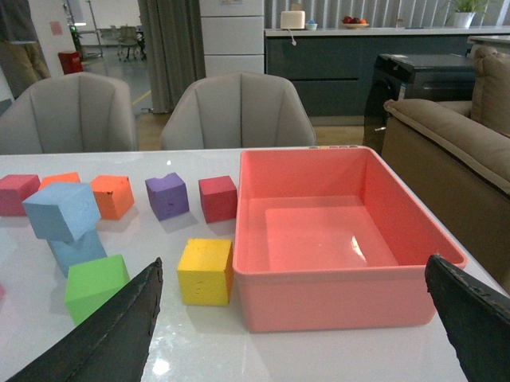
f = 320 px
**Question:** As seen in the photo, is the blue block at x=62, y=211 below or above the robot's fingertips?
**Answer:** Above.

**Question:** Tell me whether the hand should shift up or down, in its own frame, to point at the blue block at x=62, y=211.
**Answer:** Down.

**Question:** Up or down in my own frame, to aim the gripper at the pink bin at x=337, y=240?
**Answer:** Down.

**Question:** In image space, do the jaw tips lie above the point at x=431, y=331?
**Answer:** Yes.

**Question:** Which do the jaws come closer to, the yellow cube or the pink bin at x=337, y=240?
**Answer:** The yellow cube.

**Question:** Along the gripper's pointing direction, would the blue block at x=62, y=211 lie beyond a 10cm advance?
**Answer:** Yes.

